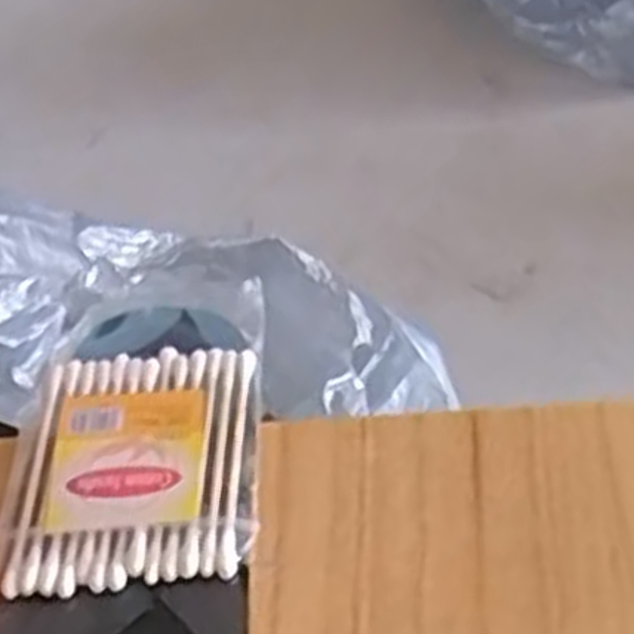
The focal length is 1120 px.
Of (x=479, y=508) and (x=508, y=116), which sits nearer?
(x=479, y=508)

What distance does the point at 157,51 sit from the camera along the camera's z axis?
1.420 metres

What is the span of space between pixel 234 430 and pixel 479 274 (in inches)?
29.60

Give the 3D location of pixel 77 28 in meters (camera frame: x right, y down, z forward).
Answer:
(-0.309, -0.374, 1.479)

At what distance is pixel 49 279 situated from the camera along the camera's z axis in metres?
0.744

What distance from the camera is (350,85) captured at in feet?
4.247

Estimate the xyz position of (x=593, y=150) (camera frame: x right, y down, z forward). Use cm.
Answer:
(28.1, -17.0, 112.1)

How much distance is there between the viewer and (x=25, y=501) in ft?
0.972

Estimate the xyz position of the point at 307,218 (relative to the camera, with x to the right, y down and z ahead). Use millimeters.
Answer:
(-9, -97, 1101)

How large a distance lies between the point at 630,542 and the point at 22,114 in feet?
3.759

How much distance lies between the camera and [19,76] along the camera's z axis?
1.387m

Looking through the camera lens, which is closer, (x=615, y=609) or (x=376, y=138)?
(x=615, y=609)

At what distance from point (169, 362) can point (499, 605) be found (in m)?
0.117

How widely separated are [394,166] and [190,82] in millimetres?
317

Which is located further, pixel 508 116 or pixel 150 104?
pixel 150 104

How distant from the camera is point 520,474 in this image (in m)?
0.295

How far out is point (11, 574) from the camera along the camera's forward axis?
283 mm

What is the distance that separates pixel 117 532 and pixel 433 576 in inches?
3.17

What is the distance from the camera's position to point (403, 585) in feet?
0.907

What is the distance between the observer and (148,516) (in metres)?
0.289

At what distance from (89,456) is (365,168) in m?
0.898

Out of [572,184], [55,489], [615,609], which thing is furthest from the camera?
[572,184]

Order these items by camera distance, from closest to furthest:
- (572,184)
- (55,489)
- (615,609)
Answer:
(615,609), (55,489), (572,184)
